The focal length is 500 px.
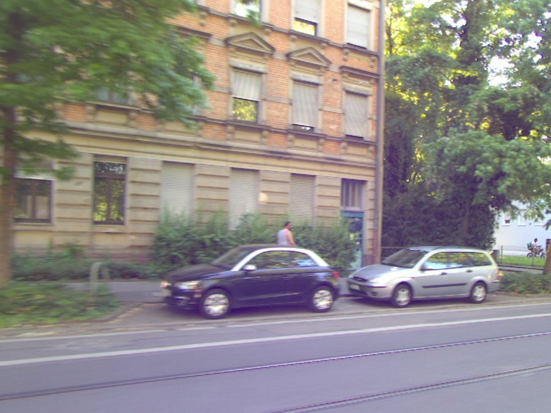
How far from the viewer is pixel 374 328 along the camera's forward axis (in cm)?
803

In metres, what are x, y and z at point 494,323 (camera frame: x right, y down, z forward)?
(3.94, 2.02, 8.55)

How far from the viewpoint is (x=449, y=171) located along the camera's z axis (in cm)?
2147

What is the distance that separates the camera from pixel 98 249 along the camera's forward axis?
1541cm

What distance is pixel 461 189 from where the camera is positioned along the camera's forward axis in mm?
21364

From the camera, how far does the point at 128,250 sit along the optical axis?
15.8m

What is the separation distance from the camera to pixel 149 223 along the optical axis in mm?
16027

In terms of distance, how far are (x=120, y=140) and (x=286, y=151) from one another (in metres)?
5.60

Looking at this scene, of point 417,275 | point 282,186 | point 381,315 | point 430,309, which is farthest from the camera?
point 282,186

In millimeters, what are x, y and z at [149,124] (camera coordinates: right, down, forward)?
(-3905, -2452, 16213)

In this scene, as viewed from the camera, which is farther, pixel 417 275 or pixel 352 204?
pixel 352 204

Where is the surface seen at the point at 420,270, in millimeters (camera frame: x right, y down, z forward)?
(3717, 1573, 12364)

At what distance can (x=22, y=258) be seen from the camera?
46.7 feet

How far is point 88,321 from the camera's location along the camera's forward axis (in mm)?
8952

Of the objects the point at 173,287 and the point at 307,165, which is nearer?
the point at 173,287

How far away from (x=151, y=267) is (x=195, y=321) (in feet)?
18.7

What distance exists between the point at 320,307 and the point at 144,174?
7794mm

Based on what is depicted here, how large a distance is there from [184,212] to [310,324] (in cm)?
923

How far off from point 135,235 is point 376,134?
10218mm

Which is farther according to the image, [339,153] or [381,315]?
[339,153]

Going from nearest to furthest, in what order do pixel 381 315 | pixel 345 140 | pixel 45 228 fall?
pixel 381 315 → pixel 45 228 → pixel 345 140

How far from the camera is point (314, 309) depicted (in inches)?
425

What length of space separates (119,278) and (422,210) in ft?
46.5
